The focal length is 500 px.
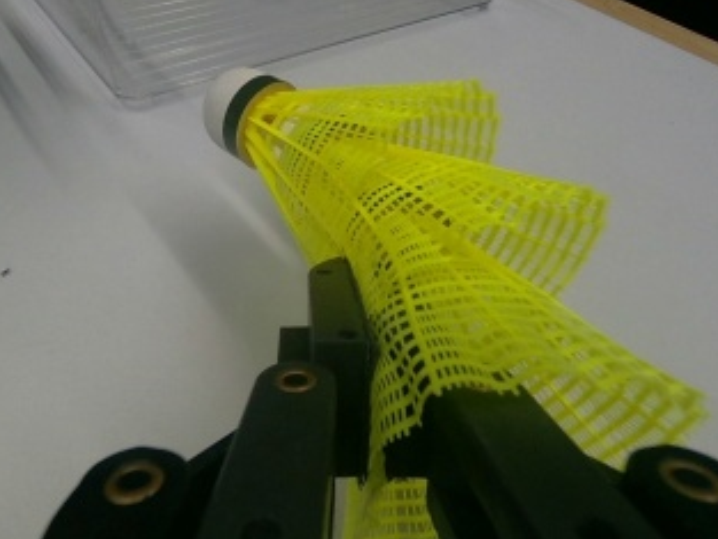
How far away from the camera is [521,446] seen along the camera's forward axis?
5.9cm

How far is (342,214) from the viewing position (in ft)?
0.316

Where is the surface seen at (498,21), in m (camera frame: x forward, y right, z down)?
(0.322, 0.088, -0.157)

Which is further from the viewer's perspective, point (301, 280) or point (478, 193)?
point (301, 280)

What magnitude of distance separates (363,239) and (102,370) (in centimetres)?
9.0

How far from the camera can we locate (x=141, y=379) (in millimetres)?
133

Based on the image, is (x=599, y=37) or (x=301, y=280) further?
(x=599, y=37)

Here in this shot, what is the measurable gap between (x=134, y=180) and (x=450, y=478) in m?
0.164

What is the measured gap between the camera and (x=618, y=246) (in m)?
0.200

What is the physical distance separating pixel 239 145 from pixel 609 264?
141 mm

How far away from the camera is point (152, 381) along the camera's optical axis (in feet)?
0.438

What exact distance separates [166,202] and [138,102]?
6.9cm

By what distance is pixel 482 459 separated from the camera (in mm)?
58

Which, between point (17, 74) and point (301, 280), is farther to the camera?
point (17, 74)

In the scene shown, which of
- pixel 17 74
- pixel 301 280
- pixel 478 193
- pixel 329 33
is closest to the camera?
pixel 478 193

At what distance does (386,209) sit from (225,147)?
0.239ft

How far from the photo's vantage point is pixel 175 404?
0.428ft

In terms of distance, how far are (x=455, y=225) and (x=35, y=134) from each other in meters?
0.187

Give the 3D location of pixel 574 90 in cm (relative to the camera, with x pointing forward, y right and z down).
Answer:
(27.7, 11.5, -9.6)

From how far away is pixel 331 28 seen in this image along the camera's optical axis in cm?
28.3

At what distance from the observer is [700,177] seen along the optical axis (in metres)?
0.239

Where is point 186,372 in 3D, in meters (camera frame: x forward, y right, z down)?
(0.137, -0.048, 0.029)

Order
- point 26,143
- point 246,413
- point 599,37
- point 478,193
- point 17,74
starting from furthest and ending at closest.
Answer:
1. point 599,37
2. point 17,74
3. point 26,143
4. point 478,193
5. point 246,413
